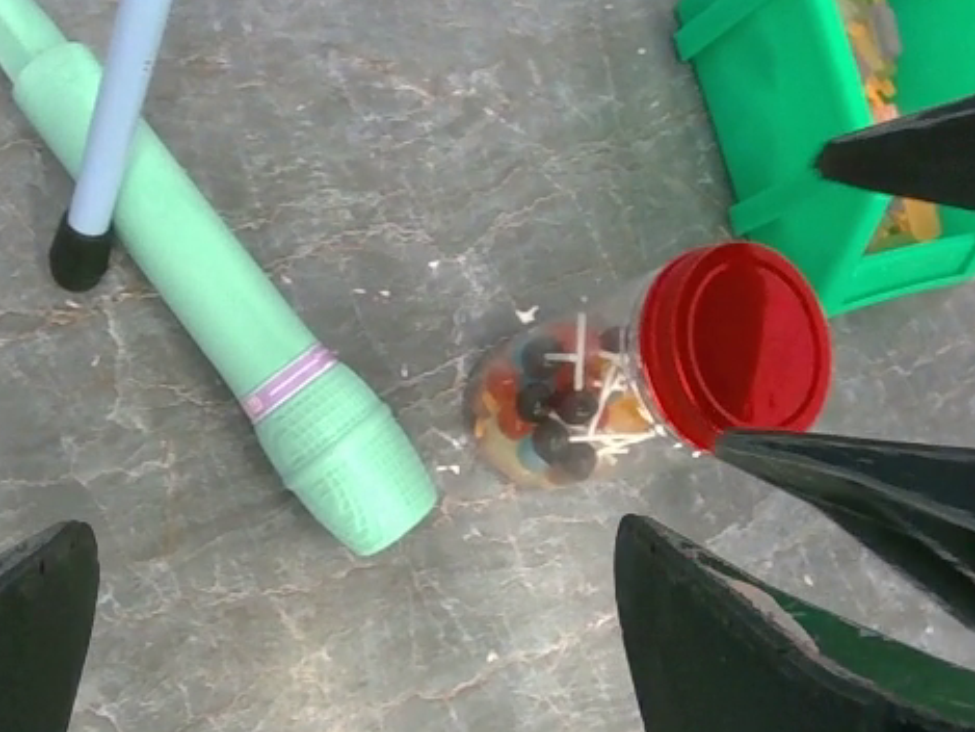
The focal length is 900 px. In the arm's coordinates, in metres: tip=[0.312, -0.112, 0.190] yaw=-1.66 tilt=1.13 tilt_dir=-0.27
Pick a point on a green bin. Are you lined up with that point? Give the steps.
Green bin: pixel (761, 42)
Going straight down, the gripper lands at: (178, 587)
Offset right in the picture ≈ 0.242 m
Offset up in the picture ≈ 0.237 m
Picture right, in the arm's axes = (cos(yaw), sin(yaw)) = (cos(-1.66), sin(-1.66)) = (-0.089, -0.996)
Picture up, in the arm's axes = (-sin(yaw), cos(yaw)) = (0.996, -0.089)
Move = offset right × picture right + offset up × picture up = 0.242 × (-0.089, -0.996) + 0.237 × (0.996, -0.089) = (0.215, -0.262) m
Target = tip + move = (0.312, -0.112) + (0.215, -0.262) = (0.527, -0.374) m
Distance to move = √(0.215² + (-0.262)²) = 0.339 m
Lined up (within 0.02 m)? 0.339 ≥ 0.02, so no
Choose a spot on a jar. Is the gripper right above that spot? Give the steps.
Jar: pixel (695, 358)
Going straight down, the gripper lands at: (178, 587)
Offset right in the picture ≈ 0.121 m
Offset up in the picture ≈ 0.058 m
Picture right, in the arm's axes = (cos(yaw), sin(yaw)) = (cos(-1.66), sin(-1.66)) = (-0.089, -0.996)
Picture up, in the arm's axes = (-sin(yaw), cos(yaw)) = (0.996, -0.089)
Move = offset right × picture right + offset up × picture up = 0.121 × (-0.089, -0.996) + 0.058 × (0.996, -0.089) = (0.047, -0.126) m
Target = tip + move = (0.312, -0.112) + (0.047, -0.126) = (0.359, -0.238) m
Distance to move = √(0.047² + (-0.126)²) = 0.134 m
Lined up (within 0.02 m)? 0.134 ≥ 0.02, so no
